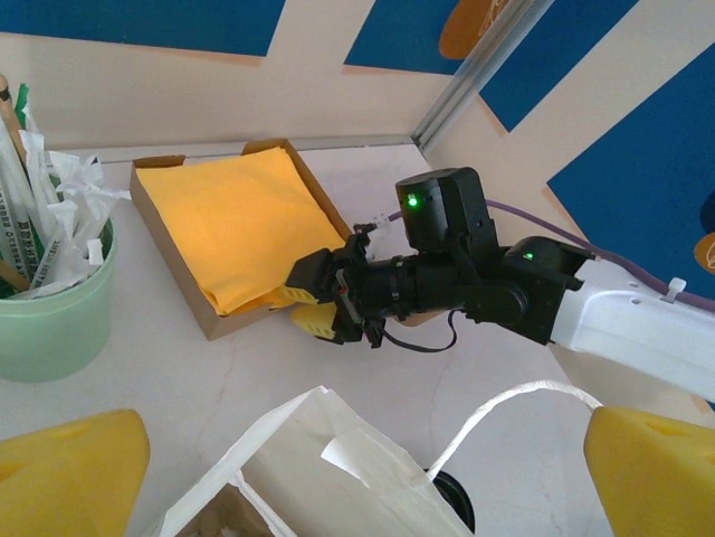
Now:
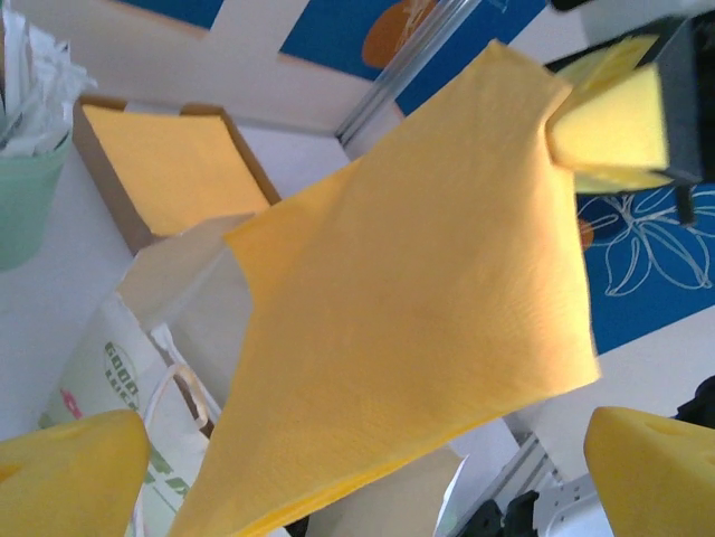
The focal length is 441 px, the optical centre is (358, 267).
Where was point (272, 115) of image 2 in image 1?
[341, 129]
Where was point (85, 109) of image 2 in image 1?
[140, 174]
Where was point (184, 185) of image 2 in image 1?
[250, 242]
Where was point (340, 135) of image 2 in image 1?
[417, 137]
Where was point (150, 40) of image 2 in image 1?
[204, 80]
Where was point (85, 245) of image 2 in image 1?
[153, 326]
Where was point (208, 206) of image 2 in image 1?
[276, 263]
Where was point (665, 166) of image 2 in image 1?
out of view
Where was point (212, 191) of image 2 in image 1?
[280, 244]
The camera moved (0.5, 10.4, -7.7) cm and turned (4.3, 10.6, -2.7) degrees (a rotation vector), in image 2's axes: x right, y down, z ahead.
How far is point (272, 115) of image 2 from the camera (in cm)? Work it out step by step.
In image 1: (341, 129)
Lens distortion: small
With the camera's turn undone = (341, 129) rotated by (-4.3, -10.6, 2.7) degrees = (265, 159)
Shift in y = 159 − 115 = 44 px
Pixels from centre = 159 − 267 = -108 px
Depth = (focal length × move down − pixels from centre × move ahead) ÷ shift = (441 × 10.4 − (-108) × (-7.7)) ÷ 44 = (4586.4 − 831.6) ÷ 44 = 3754.8 ÷ 44 = 85.3 cm
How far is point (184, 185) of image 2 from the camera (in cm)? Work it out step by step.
In image 1: (250, 242)
Lens distortion: small
With the camera's turn undone = (250, 242) rotated by (-4.3, -10.6, 2.7) degrees = (159, 267)
Shift in y = 267 − 185 = 82 px
Pixels from centre = 267 − 267 = 0 px
Depth = (focal length × move down − pixels from centre × move ahead) ÷ shift = (441 × 10.4 − 0 × (-7.7)) ÷ 82 = (4586.4 − 0) ÷ 82 = 4586.4 ÷ 82 = 55.9 cm
